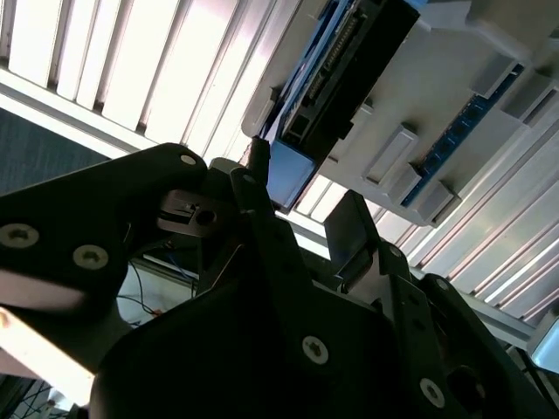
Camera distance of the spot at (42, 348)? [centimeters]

~6.1 cm

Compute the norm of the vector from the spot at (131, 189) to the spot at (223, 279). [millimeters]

~34 mm

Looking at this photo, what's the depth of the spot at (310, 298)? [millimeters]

~74 mm

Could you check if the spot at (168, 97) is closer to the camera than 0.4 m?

yes

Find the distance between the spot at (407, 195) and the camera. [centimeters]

~29.8 cm

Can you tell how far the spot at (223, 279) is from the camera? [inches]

~3.7 in

